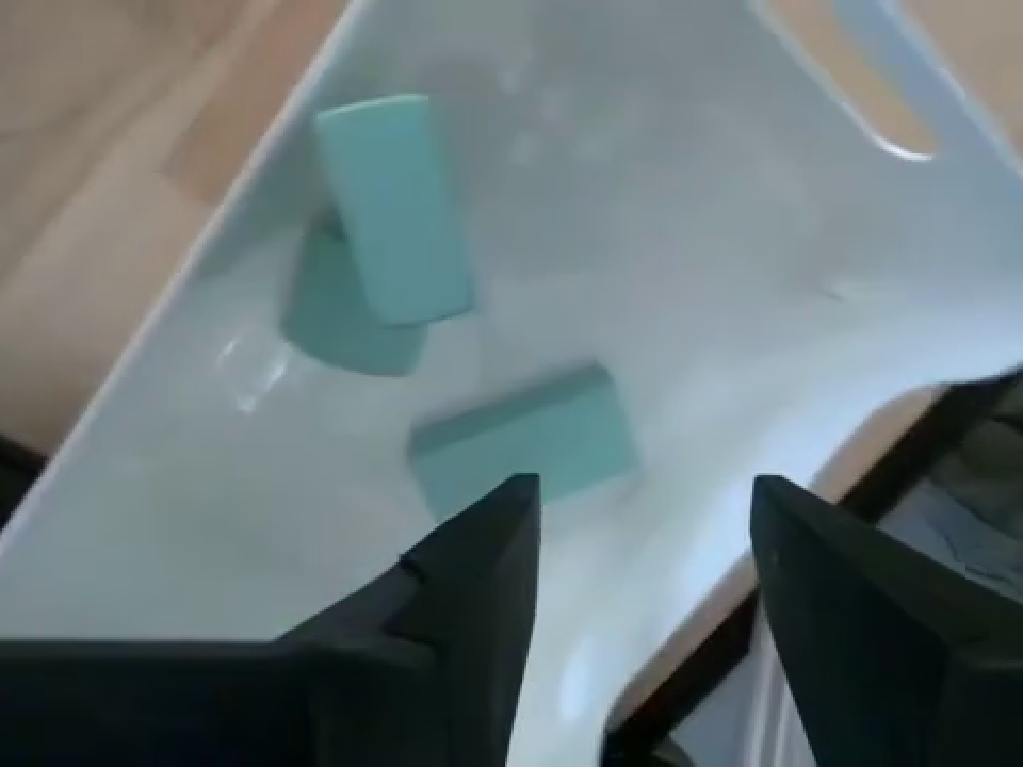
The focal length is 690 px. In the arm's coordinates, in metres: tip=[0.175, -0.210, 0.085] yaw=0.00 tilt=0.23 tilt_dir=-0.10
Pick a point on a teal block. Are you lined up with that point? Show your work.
Teal block: at (550, 433)
Going straight down, the gripper lands at: (552, 333)
Offset right in the picture ≈ -0.003 m
Offset up in the picture ≈ -0.029 m
Picture right, in the arm's axes = (cos(yaw), sin(yaw)) = (cos(0.00), sin(0.00)) = (1.000, 0.000)
Picture up, in the arm's axes = (-sin(yaw), cos(yaw)) = (0.000, 1.000)
Move = offset right · picture right + offset up · picture up = -0.003 · (1.000, 0.000) + (-0.029) · (0.000, 1.000) = (-0.003, -0.029) m
New position = tip + move = (0.175, -0.210) + (-0.003, -0.029) = (0.172, -0.239) m
Distance to move = √((-0.003)² + (-0.029)²) = 0.029 m
Lined up (within 0.02 m)? 0.029 ≥ 0.02, so no
